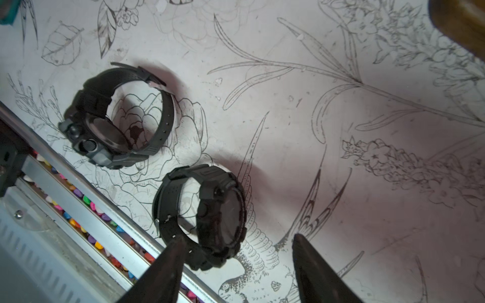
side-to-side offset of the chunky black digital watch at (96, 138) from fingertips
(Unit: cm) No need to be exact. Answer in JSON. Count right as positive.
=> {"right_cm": -11}
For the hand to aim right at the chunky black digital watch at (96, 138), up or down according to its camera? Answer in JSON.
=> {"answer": "up"}
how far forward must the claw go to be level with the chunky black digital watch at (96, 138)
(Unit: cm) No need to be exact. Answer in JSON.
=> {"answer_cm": 5}
